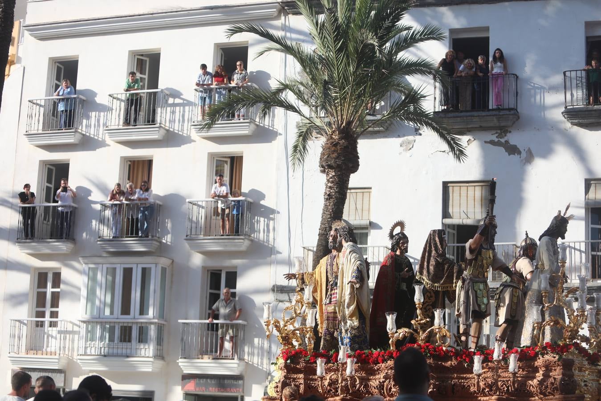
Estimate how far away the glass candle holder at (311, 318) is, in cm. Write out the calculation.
Edge pixels: (311, 307), (311, 326)
Physical size ≈ 27.9 cm
Size in the image = 326 − 307 = 19 px
Focal length ≈ 960 px
Distance = focal length × physical size / size in the image = 960 × 27.9 / 19 = 1409.7 cm
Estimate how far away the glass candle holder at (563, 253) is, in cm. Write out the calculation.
Edge pixels: (563, 242), (562, 261)
Physical size ≈ 25.0 cm
Size in the image = √((563 − 562)² + (261 − 242)²) = 19 px
Distance = focal length × physical size / size in the image = 960 × 25.0 / 19 = 1263.2 cm
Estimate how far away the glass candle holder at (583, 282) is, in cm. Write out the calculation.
Edge pixels: (582, 274), (583, 292)
Physical size ≈ 23.3 cm
Size in the image = √((583 − 582)² + (292 − 274)²) = 18 px
Distance = focal length × physical size / size in the image = 960 × 23.3 / 18 = 1242.7 cm
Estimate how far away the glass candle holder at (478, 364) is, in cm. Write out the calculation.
Edge pixels: (478, 354), (477, 375)
Physical size ≈ 25.0 cm
Size in the image = √((478 − 477)² + (375 − 354)²) = 21 px
Distance = focal length × physical size / size in the image = 960 × 25.0 / 21 = 1142.9 cm
